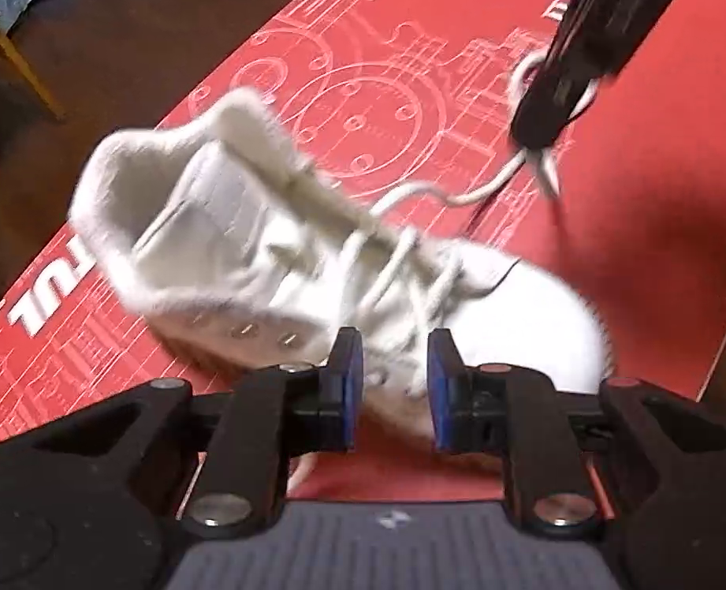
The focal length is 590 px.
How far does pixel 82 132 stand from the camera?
1447 mm

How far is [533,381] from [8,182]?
1.720 m

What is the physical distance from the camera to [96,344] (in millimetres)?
334

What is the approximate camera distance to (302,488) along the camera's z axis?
27.4 cm

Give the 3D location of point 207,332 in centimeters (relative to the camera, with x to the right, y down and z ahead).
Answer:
(-5.1, 1.3, 18.9)

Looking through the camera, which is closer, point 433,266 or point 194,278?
point 194,278

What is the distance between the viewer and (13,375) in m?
0.336

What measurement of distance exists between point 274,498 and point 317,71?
376 millimetres

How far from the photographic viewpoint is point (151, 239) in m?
0.185

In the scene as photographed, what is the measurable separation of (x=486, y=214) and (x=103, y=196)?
0.657 feet

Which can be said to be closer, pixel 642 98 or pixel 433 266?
pixel 433 266

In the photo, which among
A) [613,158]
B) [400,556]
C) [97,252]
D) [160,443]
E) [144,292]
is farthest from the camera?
[613,158]

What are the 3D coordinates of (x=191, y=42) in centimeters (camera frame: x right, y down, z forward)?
(-50.1, -70.5, 151.7)

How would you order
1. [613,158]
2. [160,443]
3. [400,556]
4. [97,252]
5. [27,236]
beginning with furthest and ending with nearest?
1. [27,236]
2. [613,158]
3. [97,252]
4. [160,443]
5. [400,556]

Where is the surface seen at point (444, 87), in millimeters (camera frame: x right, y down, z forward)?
(53, -136, 366)

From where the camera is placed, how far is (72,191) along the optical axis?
1.348 m

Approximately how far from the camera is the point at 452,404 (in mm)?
106

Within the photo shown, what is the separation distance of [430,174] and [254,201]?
15.4cm

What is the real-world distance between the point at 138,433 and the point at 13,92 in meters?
2.060

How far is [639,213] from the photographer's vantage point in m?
0.298

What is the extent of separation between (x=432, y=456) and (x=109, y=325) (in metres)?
0.207

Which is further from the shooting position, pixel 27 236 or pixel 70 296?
pixel 27 236

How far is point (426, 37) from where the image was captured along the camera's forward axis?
0.390 meters
